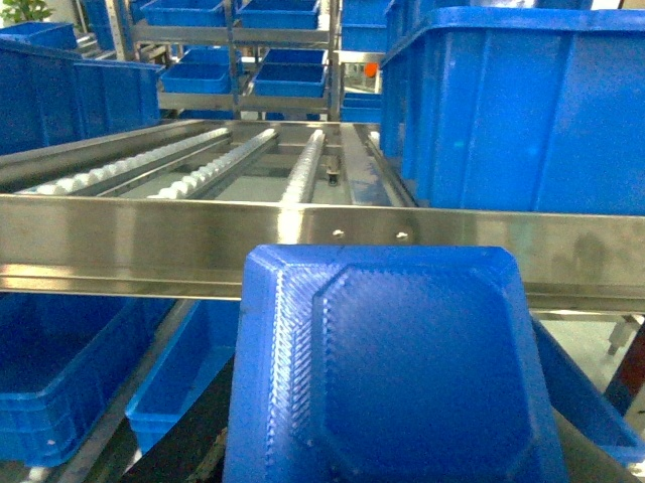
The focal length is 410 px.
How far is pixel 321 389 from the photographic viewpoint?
0.061 m

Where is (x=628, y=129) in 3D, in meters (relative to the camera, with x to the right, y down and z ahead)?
(0.247, -0.103, 0.339)

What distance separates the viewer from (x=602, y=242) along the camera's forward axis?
346 millimetres

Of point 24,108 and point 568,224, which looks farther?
point 24,108

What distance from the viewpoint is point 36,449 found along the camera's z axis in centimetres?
70.3

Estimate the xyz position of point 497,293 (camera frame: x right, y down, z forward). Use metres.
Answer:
(0.026, 0.007, 0.063)

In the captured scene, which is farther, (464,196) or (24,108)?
(24,108)

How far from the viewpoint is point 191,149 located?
913 millimetres

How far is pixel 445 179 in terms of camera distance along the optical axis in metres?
0.360

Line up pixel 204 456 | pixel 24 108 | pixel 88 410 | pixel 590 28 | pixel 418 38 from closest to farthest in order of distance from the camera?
pixel 204 456
pixel 590 28
pixel 418 38
pixel 24 108
pixel 88 410

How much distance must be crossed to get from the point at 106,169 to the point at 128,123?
0.468m

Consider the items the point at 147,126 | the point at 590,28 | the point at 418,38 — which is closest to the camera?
the point at 590,28

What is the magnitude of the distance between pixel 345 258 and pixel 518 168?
0.333 metres

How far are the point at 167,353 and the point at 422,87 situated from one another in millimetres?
660

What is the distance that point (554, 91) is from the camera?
0.324 m

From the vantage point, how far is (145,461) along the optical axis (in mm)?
65

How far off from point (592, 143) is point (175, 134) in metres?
0.939

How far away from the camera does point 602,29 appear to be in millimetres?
299

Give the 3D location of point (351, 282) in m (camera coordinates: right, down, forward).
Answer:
(0.003, 0.005, 0.066)

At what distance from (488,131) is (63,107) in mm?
750

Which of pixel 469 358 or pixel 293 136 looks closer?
pixel 469 358

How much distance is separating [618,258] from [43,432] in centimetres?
86.7

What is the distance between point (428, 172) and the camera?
0.373 m
